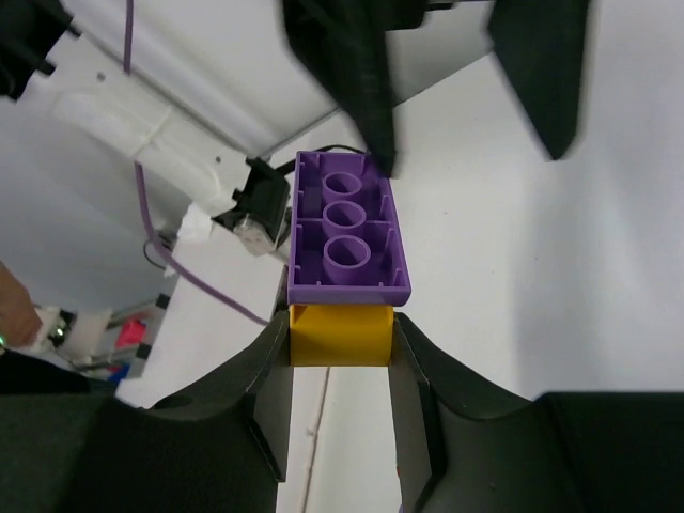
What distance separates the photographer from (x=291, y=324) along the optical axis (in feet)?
0.406

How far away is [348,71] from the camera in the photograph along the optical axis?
0.436ft

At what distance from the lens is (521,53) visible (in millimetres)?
145

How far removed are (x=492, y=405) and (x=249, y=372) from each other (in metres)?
0.051

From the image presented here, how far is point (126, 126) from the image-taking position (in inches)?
14.72

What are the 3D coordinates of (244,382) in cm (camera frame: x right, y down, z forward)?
(-2.2, 2.5, 8.6)

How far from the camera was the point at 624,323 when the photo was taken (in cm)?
29.1

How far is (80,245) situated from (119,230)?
22.7 cm

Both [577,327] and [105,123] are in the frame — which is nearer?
[577,327]

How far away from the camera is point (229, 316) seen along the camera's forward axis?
2.211 ft

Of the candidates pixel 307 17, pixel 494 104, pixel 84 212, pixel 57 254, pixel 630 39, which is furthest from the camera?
pixel 57 254

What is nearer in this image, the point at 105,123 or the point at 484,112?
the point at 105,123

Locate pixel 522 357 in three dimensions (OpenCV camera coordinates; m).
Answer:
(0.135, 0.075, 0.329)

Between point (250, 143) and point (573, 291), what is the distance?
2.426 ft

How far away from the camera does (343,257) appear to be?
12.3cm

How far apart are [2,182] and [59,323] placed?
1.801ft

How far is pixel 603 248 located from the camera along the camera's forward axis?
0.325 m

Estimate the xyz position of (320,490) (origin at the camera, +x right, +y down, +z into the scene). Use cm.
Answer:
(-2.9, 22.0, 40.2)

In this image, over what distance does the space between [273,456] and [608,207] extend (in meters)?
0.344

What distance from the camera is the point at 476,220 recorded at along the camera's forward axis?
425 millimetres

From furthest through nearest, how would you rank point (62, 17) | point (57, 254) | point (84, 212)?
point (57, 254) → point (84, 212) → point (62, 17)

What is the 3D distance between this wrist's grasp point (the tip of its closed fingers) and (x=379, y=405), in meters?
0.279

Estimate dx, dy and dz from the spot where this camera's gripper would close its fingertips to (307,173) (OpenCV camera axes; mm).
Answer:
(-12, -52, -1)

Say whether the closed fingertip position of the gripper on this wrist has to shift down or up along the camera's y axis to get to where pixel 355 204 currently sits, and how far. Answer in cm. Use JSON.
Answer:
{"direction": "up", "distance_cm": 3.9}

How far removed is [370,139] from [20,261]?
6.607ft

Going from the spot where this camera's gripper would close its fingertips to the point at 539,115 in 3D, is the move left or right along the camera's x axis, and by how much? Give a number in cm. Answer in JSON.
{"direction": "right", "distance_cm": 6.6}

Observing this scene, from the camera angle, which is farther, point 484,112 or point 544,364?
point 484,112
